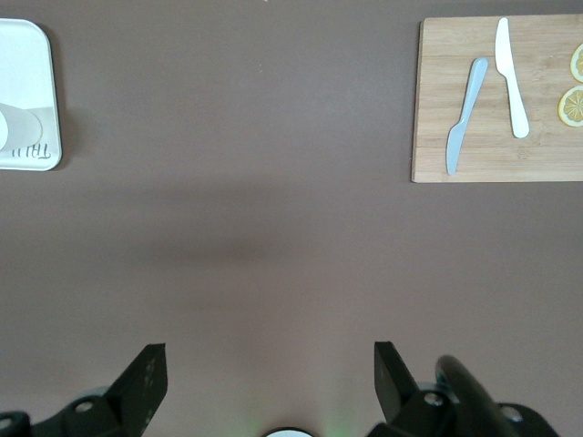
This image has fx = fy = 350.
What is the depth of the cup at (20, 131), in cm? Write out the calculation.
Real size ≈ 6.1 cm
Edge pixels: (20, 108), (20, 147)
Size in the image = 147 − 108 = 39 px
Distance = focal length × real size / size in the image = 350 × 6.1 / 39 = 54.7 cm
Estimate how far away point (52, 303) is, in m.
0.62
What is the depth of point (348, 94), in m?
0.54
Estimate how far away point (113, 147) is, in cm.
56.2
